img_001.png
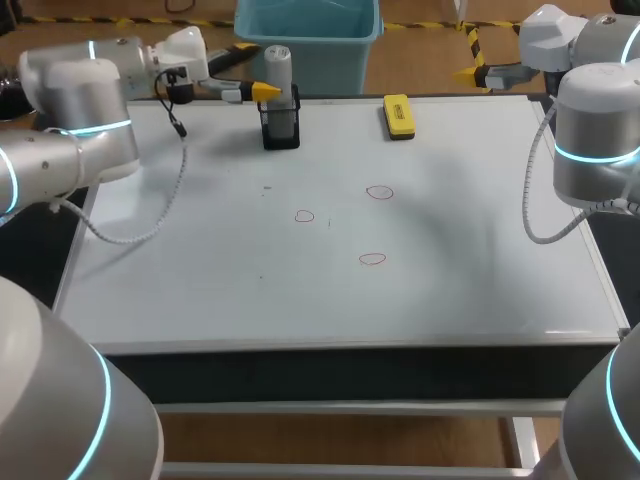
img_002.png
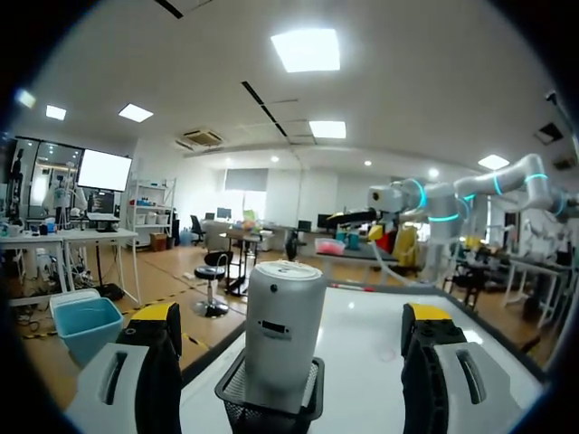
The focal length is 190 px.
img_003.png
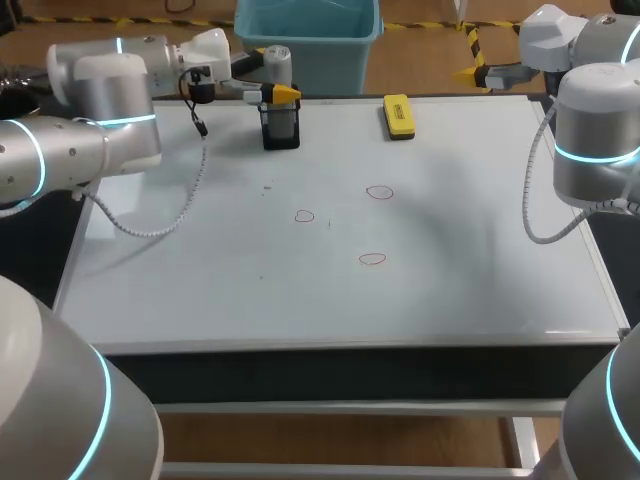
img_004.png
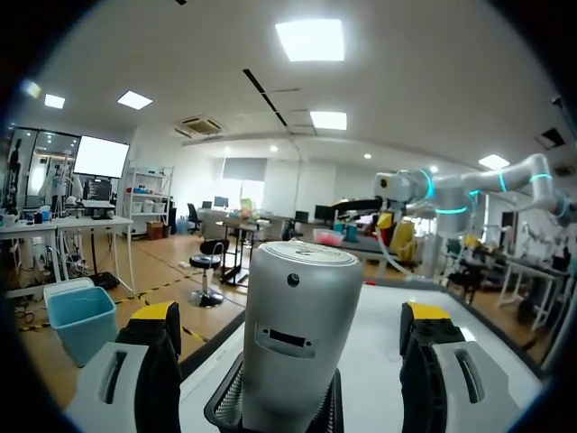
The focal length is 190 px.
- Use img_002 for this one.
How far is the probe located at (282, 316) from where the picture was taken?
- approx. 0.09 metres
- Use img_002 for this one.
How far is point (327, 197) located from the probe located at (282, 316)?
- approx. 5.02 metres
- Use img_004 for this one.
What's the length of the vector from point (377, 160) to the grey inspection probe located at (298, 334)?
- approx. 4.89 metres
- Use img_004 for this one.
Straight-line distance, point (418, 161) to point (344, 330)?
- approx. 4.77 metres
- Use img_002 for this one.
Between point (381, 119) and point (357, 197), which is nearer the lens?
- point (381, 119)
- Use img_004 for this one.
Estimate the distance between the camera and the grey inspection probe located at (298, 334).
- approx. 0.06 metres
